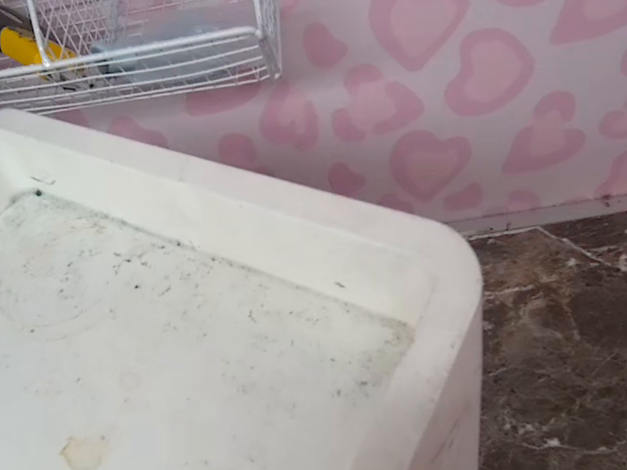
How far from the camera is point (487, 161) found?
56.9cm

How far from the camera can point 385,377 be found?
0.207 metres

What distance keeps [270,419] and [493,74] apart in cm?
39.4

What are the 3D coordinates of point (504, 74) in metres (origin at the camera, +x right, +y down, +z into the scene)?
(0.156, -0.119, 0.515)

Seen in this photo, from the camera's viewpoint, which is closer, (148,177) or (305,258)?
(305,258)

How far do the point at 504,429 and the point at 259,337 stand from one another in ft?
0.936

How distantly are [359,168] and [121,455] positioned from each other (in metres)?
0.406

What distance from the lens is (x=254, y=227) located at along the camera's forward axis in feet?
0.781

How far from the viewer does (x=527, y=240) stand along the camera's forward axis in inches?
21.97

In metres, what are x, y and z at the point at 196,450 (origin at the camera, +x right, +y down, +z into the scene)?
(-0.041, 0.071, 0.202)

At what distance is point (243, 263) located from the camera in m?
0.253

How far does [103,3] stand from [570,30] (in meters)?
0.359

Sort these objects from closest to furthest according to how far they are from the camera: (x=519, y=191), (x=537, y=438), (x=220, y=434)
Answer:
(x=220, y=434) → (x=537, y=438) → (x=519, y=191)

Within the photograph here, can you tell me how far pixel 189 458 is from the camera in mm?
200

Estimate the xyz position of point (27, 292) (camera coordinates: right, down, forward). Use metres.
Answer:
(-0.132, 0.025, 0.271)

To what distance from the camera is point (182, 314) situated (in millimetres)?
244

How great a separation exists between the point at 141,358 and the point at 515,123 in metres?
0.418

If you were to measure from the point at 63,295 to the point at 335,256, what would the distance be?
13.0 cm

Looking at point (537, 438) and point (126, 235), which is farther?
point (537, 438)

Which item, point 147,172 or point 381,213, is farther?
point 147,172

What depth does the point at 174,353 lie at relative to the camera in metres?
0.232

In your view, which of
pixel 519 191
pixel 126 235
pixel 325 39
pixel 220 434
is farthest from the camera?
pixel 519 191

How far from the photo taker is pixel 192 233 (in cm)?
26.2
